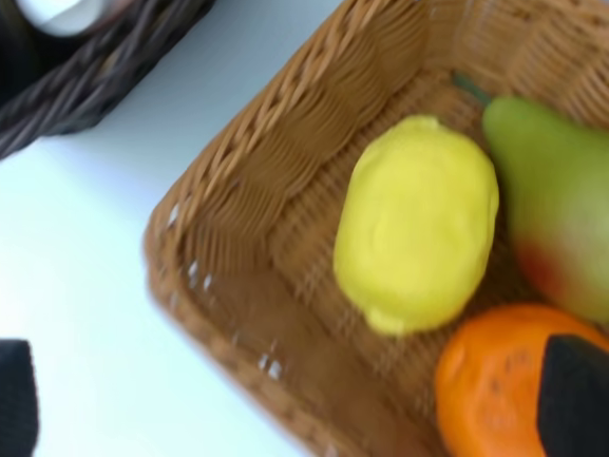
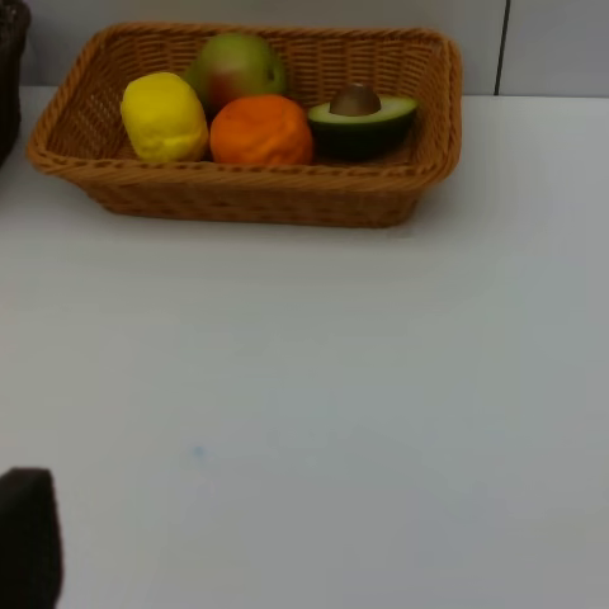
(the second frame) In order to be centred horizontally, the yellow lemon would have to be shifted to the right.
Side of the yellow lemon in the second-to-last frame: right.
